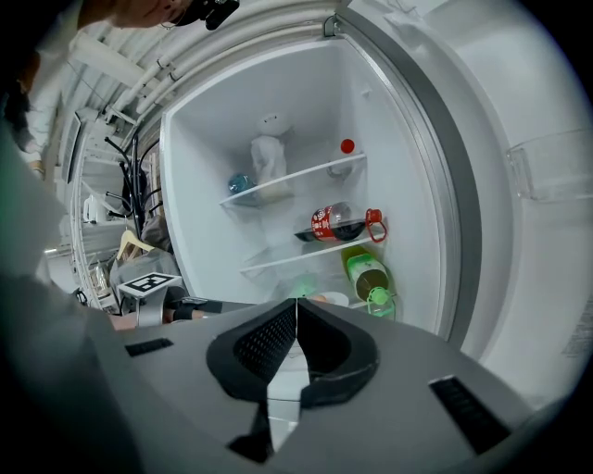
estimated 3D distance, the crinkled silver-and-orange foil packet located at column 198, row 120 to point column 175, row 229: not found
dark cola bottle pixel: column 338, row 224
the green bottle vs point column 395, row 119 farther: the green bottle
